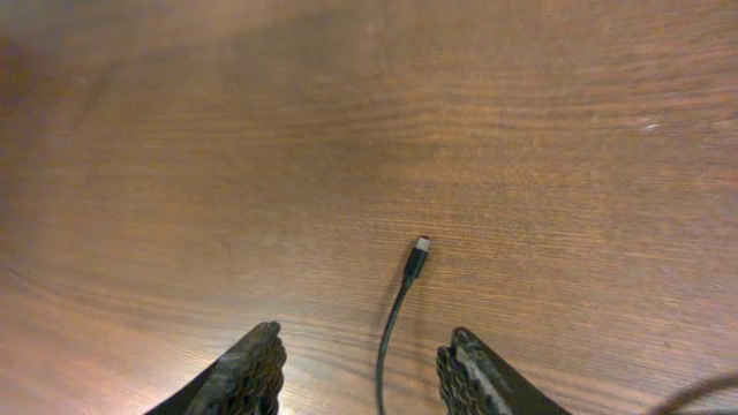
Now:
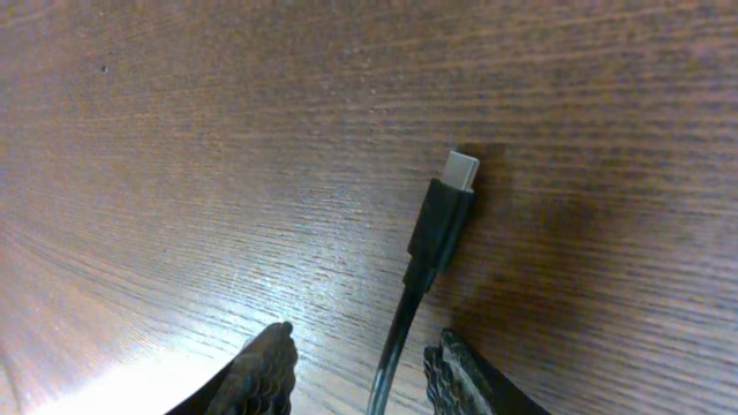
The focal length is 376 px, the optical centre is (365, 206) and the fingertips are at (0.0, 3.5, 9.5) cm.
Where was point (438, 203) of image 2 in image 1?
[414, 254]
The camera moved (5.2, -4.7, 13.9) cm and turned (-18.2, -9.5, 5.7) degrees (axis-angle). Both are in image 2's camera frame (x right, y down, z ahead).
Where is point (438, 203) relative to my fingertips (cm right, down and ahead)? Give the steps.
In image 1: (414, 254)
Lens distortion: small
Corrected for the turn = (414, 254) rotated by (18.2, 9.5, -5.7) degrees = (480, 124)
Parallax in y = 124 - 203 = -79 px
Pixels from centre = 124 - 206 = -82 px
Depth = (focal length * move down - pixels from centre * move ahead) / parallax = (376 * (-4.7) - (-82) * 13.9) / (-79) = (-1767.2 - (-1139.8)) / (-79) = -627.4 / (-79) = 7.9 cm
Right of the camera = (x - centre x) * depth / focal length = (438 - 365) * 7.9 / 376 = 1.5 cm
Down from the camera = (y - centre y) * depth / focal length = (203 - 206) * 7.9 / 376 = -0.1 cm
From the fingertips = (right, down, depth) - fingertips = (1.5, -0.1, 7.9) - (0.0, 3.5, 9.5) = (1.5, -3.6, -1.6) cm
Between the fingers? no
